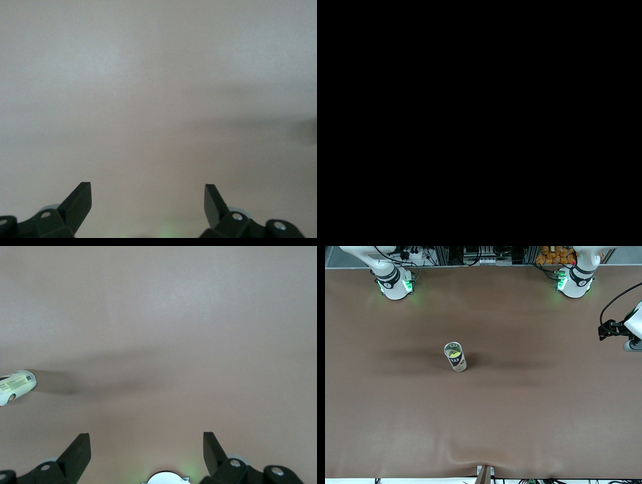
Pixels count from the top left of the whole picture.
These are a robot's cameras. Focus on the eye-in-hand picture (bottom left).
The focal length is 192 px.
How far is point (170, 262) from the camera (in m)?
0.55
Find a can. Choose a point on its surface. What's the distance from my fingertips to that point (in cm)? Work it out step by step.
Where the fingertips would meet: at (146, 435), depth ≈ 16.4 cm
Can: at (17, 385), depth ≈ 53.4 cm
Ahead = object depth − fingertip depth = 53.4 − 16.4 = 37.0 cm
Right of the fingertips ≈ -38.9 cm
Down from the fingertips ≈ -0.4 cm
Total distance = √(ahead² + right² + down²) = √(37.0² + (-38.9)² + (-0.4)²) = 53.7 cm
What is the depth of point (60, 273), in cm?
54.8
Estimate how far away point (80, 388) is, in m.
0.63
